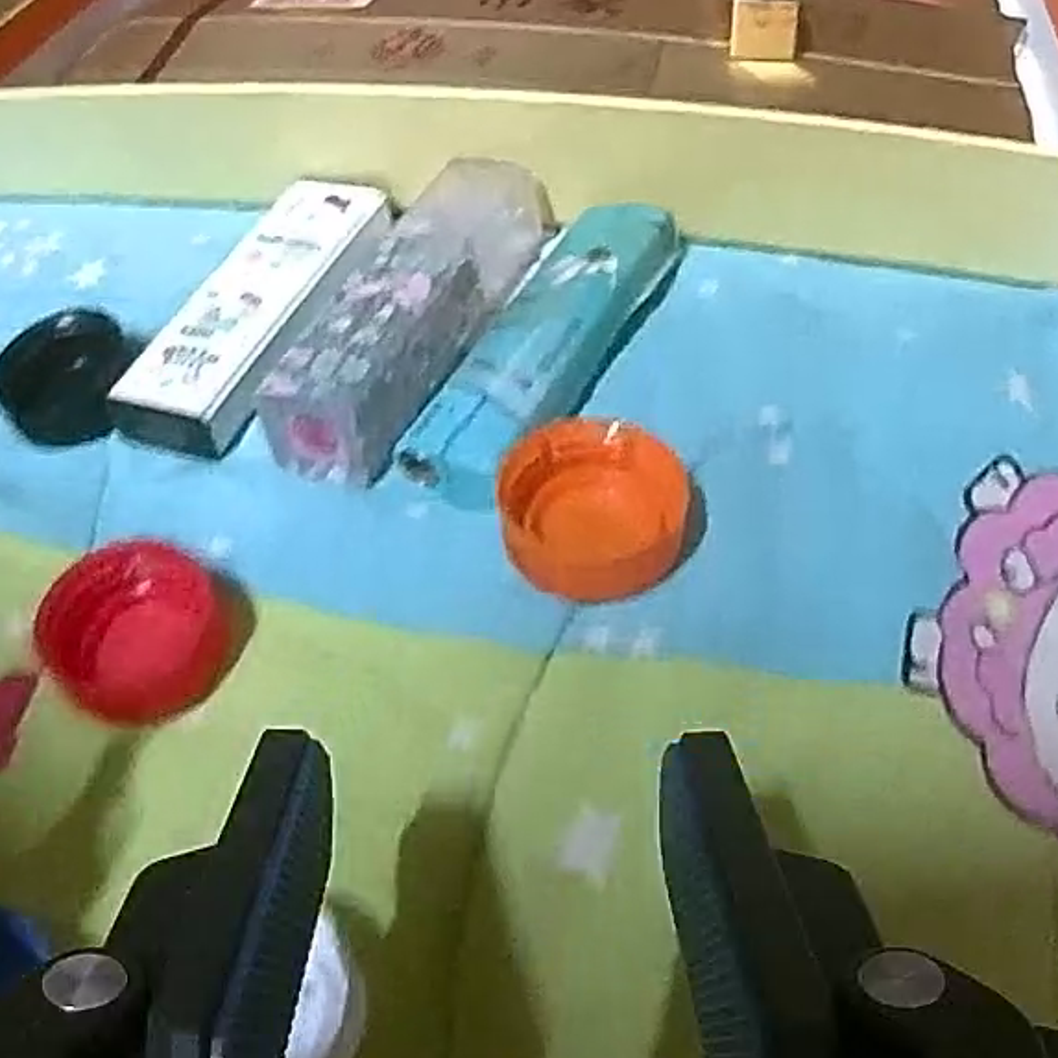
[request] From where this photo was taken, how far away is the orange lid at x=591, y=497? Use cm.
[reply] ~18.5 cm
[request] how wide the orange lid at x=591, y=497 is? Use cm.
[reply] ~3.1 cm
